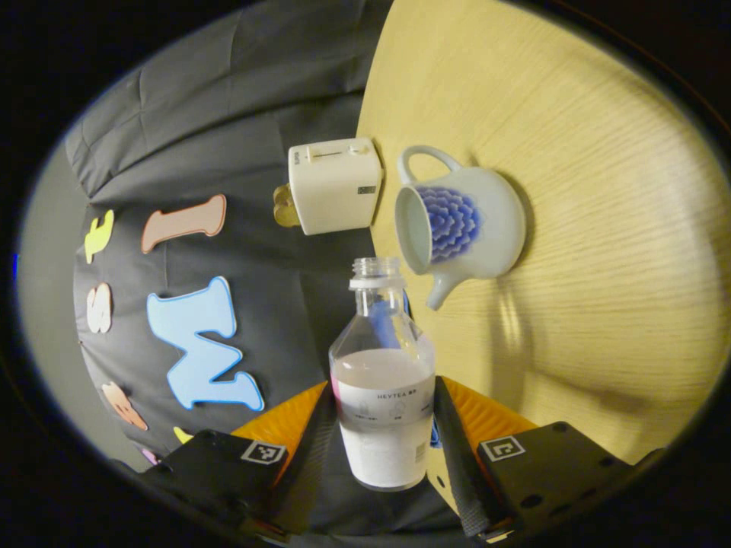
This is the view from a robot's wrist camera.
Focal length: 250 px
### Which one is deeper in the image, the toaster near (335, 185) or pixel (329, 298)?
pixel (329, 298)

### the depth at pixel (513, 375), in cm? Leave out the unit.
14.7

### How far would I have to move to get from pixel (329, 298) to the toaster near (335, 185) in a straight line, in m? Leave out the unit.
0.289

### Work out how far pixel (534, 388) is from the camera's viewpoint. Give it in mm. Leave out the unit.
123

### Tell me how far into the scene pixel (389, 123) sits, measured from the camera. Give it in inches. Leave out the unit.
11.8

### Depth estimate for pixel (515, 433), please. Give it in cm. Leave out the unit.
6.3

